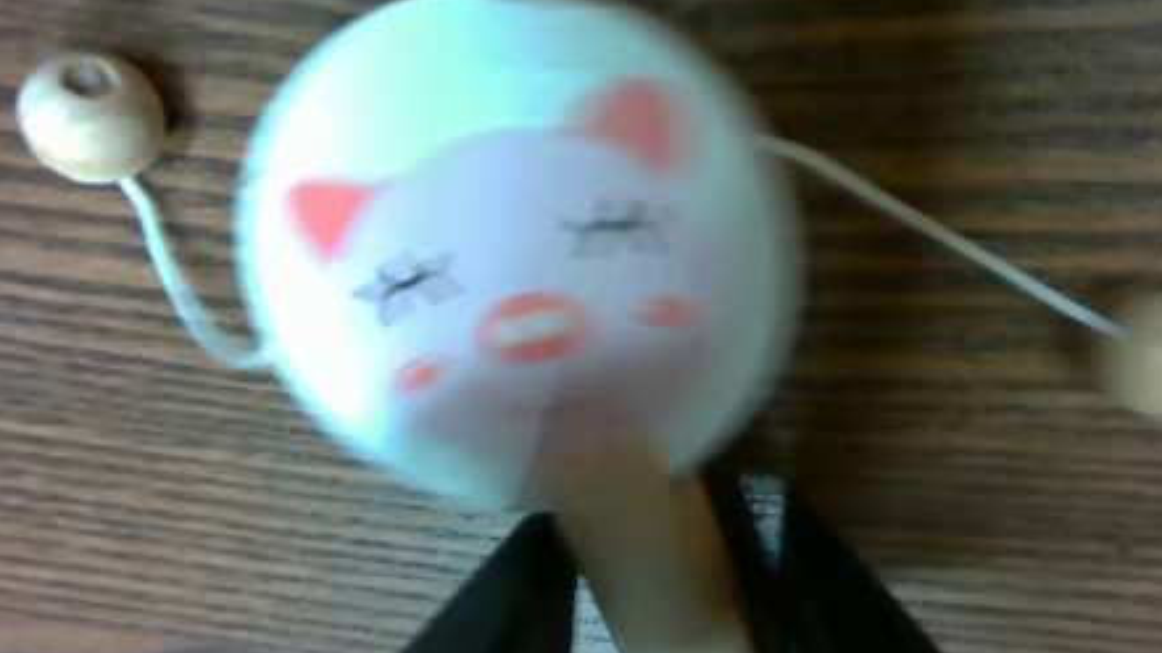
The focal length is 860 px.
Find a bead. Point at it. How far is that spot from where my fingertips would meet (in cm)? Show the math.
Where the fingertips would meet: at (659, 563), depth ≈ 9.5 cm
Bead: at (93, 117), depth ≈ 8.0 cm
Forward = object depth − fingertip depth = 8.0 − 9.5 = -1.5 cm
Right of the fingertips ≈ -5.4 cm
Down from the fingertips ≈ -4.7 cm
Straight-line distance = √(forward² + right² + down²) = √((-1.5)² + (-5.4)² + (-4.7)²) = 7.3 cm
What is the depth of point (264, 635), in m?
0.109
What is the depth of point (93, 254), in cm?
9.1
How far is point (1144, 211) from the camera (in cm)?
7.8
